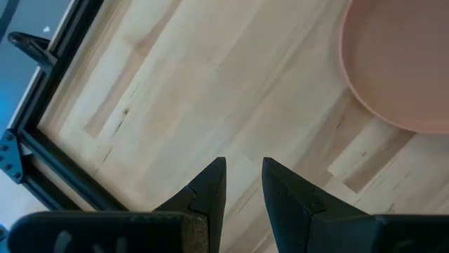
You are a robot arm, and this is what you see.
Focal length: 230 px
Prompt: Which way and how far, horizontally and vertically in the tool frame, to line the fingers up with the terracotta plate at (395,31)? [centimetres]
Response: right by 17.0 / up by 7.0

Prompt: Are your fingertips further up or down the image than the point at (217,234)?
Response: up

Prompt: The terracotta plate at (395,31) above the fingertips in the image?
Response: yes

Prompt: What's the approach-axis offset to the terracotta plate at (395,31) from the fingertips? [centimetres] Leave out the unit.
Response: 16.5

